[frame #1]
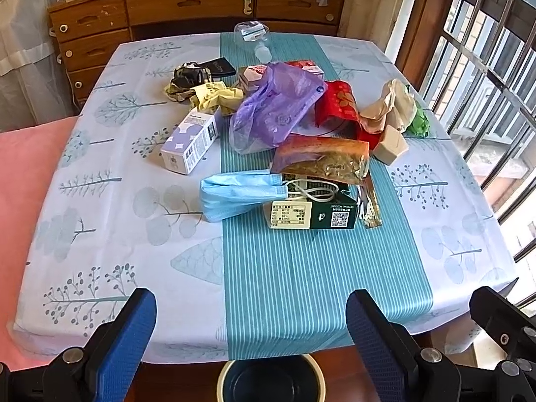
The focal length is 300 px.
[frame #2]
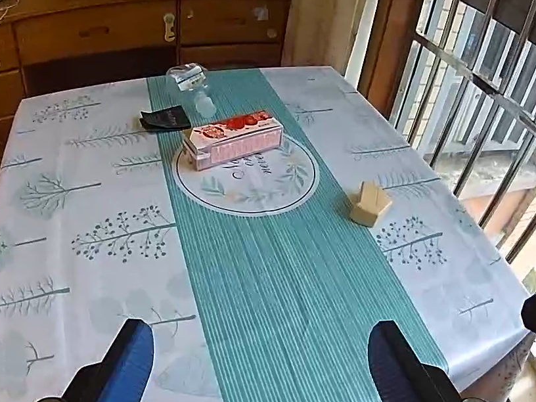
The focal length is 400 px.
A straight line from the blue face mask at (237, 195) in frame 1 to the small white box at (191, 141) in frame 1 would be 5 inches long.
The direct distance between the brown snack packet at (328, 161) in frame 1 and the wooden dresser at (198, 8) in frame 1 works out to 38 inches.
